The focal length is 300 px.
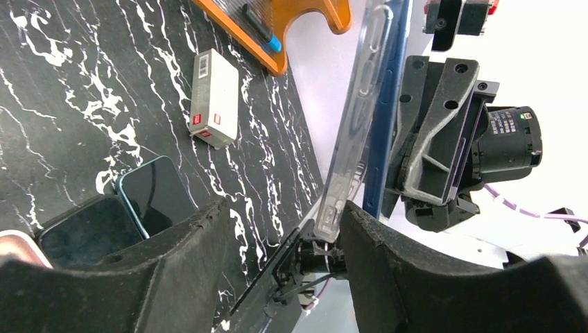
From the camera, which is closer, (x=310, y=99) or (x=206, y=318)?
(x=206, y=318)

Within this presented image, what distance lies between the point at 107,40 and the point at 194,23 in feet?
0.505

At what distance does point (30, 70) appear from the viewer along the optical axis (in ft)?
0.737

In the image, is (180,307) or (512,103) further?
(512,103)

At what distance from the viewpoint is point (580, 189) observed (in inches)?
23.90

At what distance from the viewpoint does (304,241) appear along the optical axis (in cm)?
55.7

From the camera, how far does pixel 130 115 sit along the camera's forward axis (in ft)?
0.974

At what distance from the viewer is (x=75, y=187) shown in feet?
0.785

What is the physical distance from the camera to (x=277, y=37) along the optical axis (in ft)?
1.934

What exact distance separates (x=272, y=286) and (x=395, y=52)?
0.447 metres

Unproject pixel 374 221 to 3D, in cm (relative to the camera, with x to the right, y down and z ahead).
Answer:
(3.1, 1.9, 10.9)

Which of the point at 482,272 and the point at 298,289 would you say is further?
the point at 298,289

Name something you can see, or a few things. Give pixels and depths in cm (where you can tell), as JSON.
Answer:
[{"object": "clear case", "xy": [358, 118]}, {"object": "blue phone", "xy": [388, 103], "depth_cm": 10.8}]

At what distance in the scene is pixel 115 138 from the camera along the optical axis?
0.909 feet

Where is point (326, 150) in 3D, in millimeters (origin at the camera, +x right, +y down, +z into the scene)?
(99, -48, 774)

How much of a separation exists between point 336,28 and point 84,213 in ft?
1.547

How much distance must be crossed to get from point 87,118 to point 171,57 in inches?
5.63

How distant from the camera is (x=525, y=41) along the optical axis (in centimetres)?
56.0
